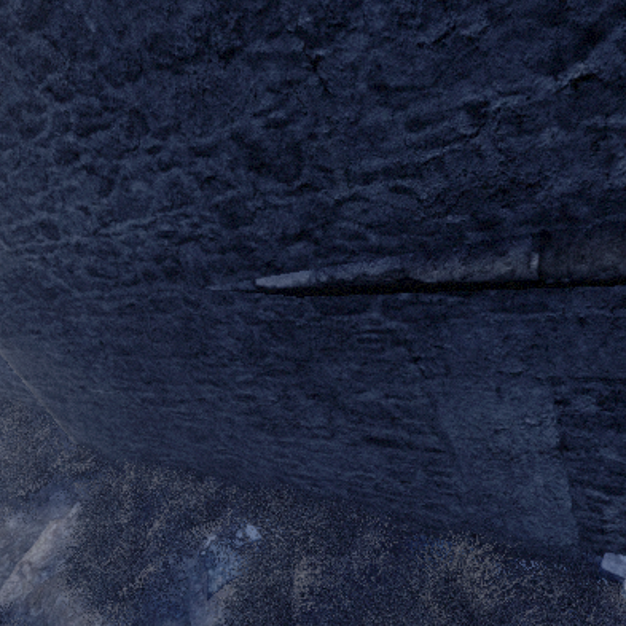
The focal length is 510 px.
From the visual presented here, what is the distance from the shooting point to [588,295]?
8.90ft

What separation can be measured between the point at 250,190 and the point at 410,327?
1280mm

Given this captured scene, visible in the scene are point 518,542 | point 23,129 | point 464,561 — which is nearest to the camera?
point 23,129

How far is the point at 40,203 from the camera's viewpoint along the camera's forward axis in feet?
12.6

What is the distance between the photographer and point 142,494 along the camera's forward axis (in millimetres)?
6017

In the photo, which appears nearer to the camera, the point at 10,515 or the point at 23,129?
the point at 23,129

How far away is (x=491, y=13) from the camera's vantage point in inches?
81.6

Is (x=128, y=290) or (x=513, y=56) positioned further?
(x=128, y=290)

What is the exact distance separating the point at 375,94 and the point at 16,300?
4400 millimetres

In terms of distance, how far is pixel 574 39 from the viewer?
6.72 ft

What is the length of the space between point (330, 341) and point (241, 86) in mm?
1766

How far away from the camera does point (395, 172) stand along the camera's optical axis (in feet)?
8.62

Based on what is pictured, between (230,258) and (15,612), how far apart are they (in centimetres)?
517

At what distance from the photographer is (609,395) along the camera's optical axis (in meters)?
3.12

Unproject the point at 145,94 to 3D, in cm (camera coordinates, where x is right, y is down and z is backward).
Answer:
(-98, -128, -284)

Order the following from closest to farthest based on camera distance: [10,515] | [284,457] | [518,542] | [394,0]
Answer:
1. [394,0]
2. [518,542]
3. [284,457]
4. [10,515]

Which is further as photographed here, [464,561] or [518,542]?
[464,561]

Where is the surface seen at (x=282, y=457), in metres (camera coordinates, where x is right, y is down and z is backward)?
(-0.32, 1.37, -4.86)

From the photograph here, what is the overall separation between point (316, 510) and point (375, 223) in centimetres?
319

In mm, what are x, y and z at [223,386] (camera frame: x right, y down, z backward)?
(-815, 652, -4486)

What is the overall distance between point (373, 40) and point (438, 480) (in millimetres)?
3163

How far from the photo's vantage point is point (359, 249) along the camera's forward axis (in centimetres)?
302

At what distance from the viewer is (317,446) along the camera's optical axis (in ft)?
14.8
